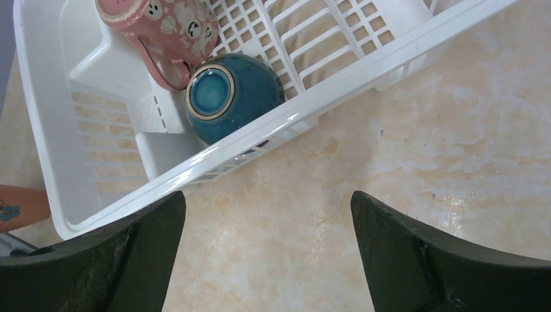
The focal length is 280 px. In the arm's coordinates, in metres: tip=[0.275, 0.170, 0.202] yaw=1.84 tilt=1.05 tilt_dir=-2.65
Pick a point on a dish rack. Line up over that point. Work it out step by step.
Dish rack: pixel (123, 154)
Where the gripper would land: (329, 197)
Gap right in the picture ≈ -0.256 m
Gap up in the picture ≈ 0.055 m
Picture right, in the arm's axes = (cos(yaw), sin(yaw)) = (cos(1.84), sin(1.84)) = (-0.266, 0.964)
Picture up, in the arm's axes = (-sin(yaw), cos(yaw)) = (-0.964, -0.266)
Move = gap right × picture right + gap up × picture up = -0.256 × (-0.266, 0.964) + 0.055 × (-0.964, -0.266) = (0.015, -0.261) m
New position = tip + move = (0.275, 0.170) + (0.015, -0.261) = (0.290, -0.091) m
Distance to move = √(0.015² + (-0.261)²) = 0.261 m
Lined up before moving (within 0.02 m)? 0.261 ≥ 0.02, so no
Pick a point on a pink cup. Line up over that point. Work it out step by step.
Pink cup: pixel (169, 27)
Where the gripper would land: (329, 197)
Gap right in the picture ≈ -0.156 m
Gap up in the picture ≈ 0.187 m
Picture right, in the arm's axes = (cos(yaw), sin(yaw)) = (cos(1.84), sin(1.84)) = (-0.266, 0.964)
Picture up, in the arm's axes = (-sin(yaw), cos(yaw)) = (-0.964, -0.266)
Move = gap right × picture right + gap up × picture up = -0.156 × (-0.266, 0.964) + 0.187 × (-0.964, -0.266) = (-0.139, -0.200) m
New position = tip + move = (0.275, 0.170) + (-0.139, -0.200) = (0.136, -0.030) m
Distance to move = √((-0.139)² + (-0.200)²) = 0.244 m
Lined up before moving (within 0.02 m)? 0.244 ≥ 0.02, so no
